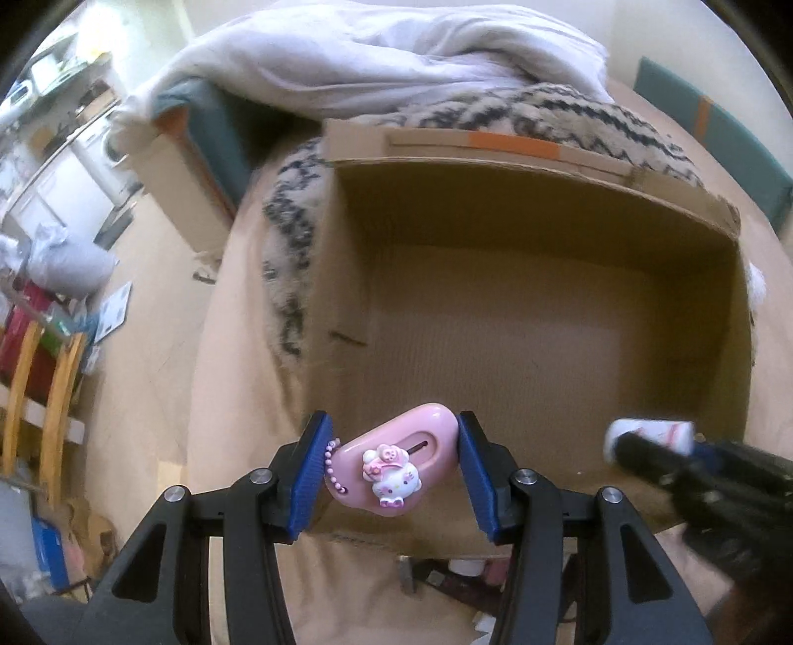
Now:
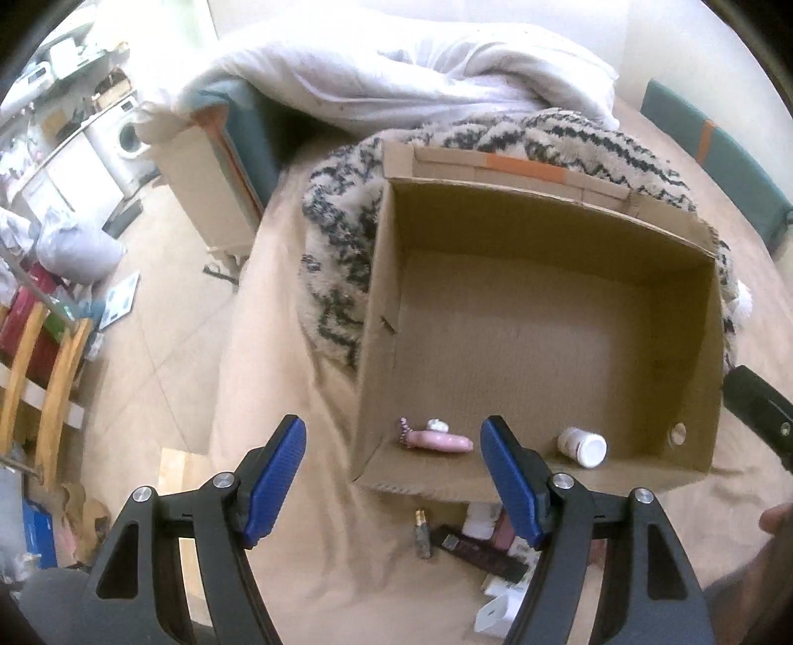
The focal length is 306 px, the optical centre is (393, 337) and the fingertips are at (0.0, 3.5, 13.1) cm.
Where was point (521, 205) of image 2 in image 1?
[502, 183]
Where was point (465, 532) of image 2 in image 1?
[451, 568]
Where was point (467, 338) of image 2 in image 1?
[450, 344]
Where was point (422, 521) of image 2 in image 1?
[404, 557]
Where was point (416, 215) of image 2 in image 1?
[376, 204]
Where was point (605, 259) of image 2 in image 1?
[612, 245]
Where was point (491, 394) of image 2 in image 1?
[480, 407]
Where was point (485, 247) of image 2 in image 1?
[467, 237]
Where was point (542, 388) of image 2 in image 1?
[542, 397]
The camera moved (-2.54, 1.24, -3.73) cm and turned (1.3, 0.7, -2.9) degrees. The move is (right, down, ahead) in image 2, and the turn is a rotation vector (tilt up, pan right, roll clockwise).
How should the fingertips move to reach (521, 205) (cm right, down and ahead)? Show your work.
Match in image 1: (502, 183)
Lens distortion: too large to triangulate
Estimated depth: about 17.4 cm
Right of the camera: about 8.4 cm
Down from the camera: about -8.7 cm
Offset = (right, down, depth) - fingertips = (8.4, -8.7, 17.4) - (0.0, 3.5, 13.1) = (8.4, -12.2, 4.3) cm
Between the fingers? no
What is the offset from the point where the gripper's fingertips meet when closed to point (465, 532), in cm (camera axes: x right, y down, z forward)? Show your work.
Match in image 1: (451, 568)
Lens distortion: too large to triangulate
Estimated depth: about 19.6 cm
Right of the camera: about 5.5 cm
Down from the camera: about 14.9 cm
Offset = (right, down, depth) - fingertips = (5.5, 14.9, 19.6) - (0.0, 3.5, 13.1) = (5.5, 11.4, 6.5) cm
Between the fingers? no
